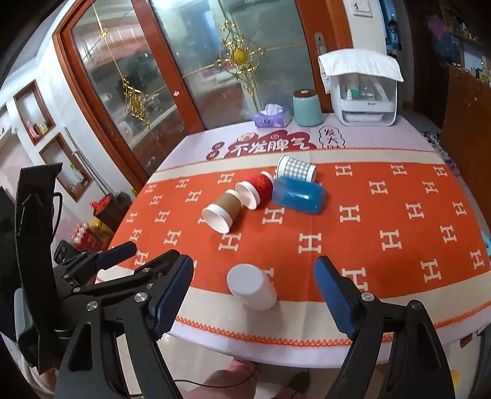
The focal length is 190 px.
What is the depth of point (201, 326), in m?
0.31
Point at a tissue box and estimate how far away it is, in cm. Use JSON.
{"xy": [280, 119], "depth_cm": 70.4}
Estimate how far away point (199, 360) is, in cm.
78.9
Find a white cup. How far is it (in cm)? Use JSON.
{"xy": [248, 281], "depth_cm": 25.6}
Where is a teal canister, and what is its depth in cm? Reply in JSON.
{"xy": [307, 112], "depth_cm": 63.3}
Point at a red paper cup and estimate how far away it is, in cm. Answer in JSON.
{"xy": [254, 190], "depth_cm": 42.9}
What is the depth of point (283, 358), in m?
0.24
